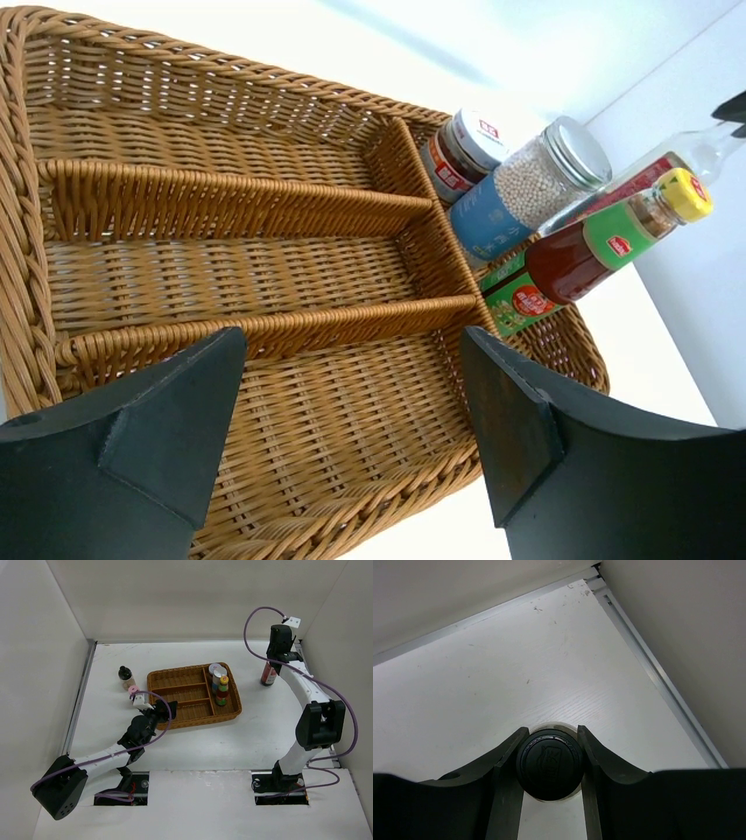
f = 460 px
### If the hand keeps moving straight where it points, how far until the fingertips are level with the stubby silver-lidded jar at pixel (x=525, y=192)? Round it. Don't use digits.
Seven inches.

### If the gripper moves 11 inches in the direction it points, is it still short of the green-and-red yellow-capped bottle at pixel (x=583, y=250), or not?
No.

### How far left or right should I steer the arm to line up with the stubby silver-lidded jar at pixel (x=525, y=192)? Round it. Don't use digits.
Right by five inches.

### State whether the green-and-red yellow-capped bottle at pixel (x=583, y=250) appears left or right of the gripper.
Right.

